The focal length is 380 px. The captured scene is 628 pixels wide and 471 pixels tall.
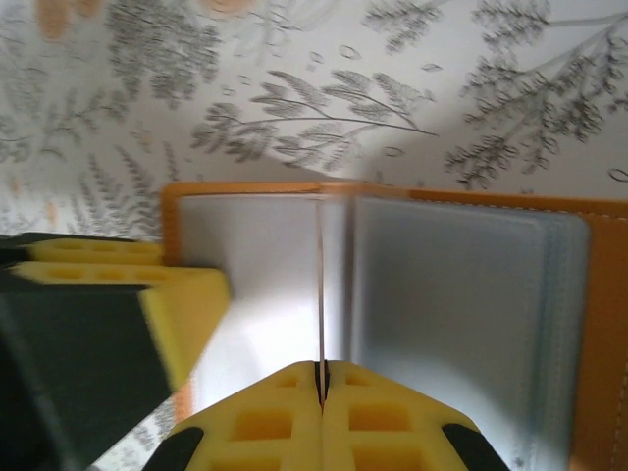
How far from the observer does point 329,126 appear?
0.137 metres

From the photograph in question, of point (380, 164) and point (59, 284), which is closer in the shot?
point (59, 284)

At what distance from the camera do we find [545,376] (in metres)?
0.094

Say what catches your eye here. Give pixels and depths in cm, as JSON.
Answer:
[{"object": "open card holder", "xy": [461, 295], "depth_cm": 10.3}]

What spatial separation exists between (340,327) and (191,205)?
0.232ft

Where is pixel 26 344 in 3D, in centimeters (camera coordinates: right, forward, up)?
(-7.1, 9.3, -2.7)

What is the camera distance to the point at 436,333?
11.0 centimetres

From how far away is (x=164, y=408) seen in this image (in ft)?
0.737

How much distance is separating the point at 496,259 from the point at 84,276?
0.116 meters

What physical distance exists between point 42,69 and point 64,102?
0.032 meters

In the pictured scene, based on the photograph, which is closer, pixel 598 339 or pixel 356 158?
pixel 598 339

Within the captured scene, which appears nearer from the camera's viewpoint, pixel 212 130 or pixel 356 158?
pixel 356 158

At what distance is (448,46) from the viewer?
112mm

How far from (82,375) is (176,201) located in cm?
6.9

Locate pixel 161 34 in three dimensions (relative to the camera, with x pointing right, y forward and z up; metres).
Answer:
(-0.073, 0.177, 0.094)

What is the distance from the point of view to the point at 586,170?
9.8cm

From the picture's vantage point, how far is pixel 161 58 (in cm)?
18.0

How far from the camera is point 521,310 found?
0.094 m
